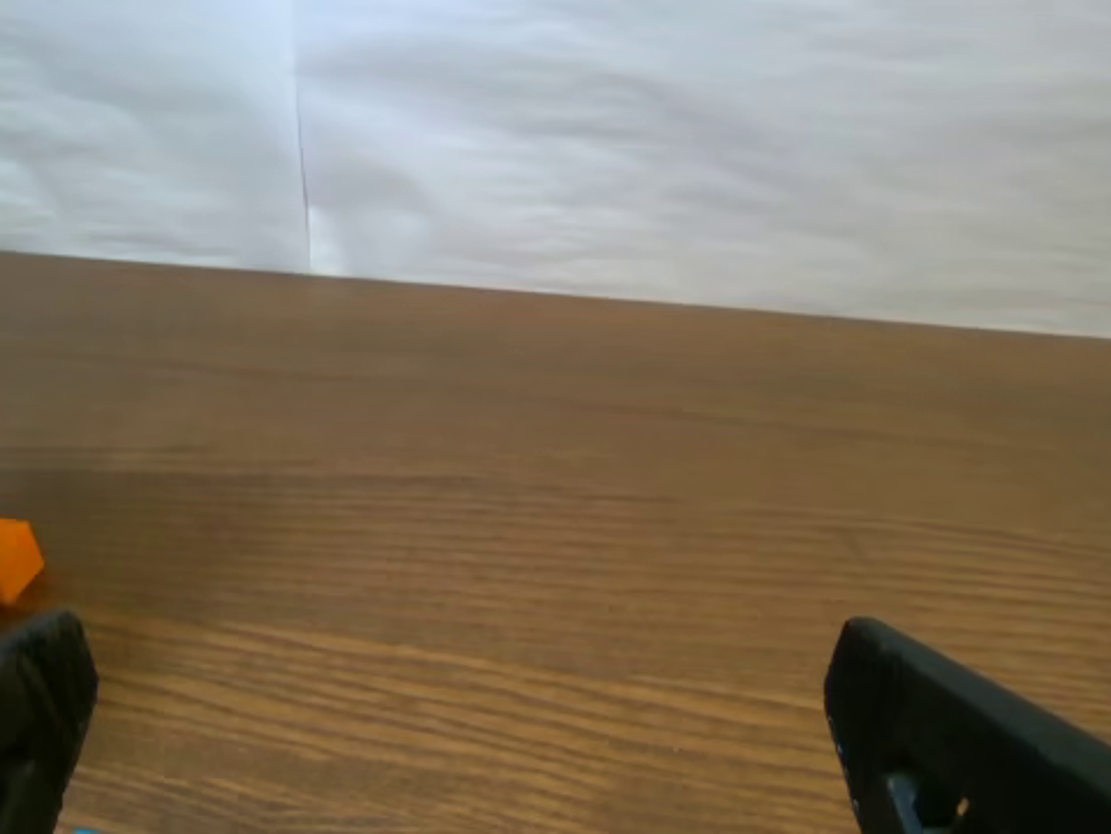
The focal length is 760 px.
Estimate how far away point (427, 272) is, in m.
0.640
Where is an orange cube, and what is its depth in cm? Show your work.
Pixel: (1, 547)
Edge pixels: (3, 520), (3, 603)
Size in pixels = 603 - 520 = 83 px
Actual size ~ 3.6 cm
Distance = focal length * actual size / size in pixels = 760 * 3.6 / 83 = 33.0 cm
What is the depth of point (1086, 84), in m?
0.496
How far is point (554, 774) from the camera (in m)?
0.268
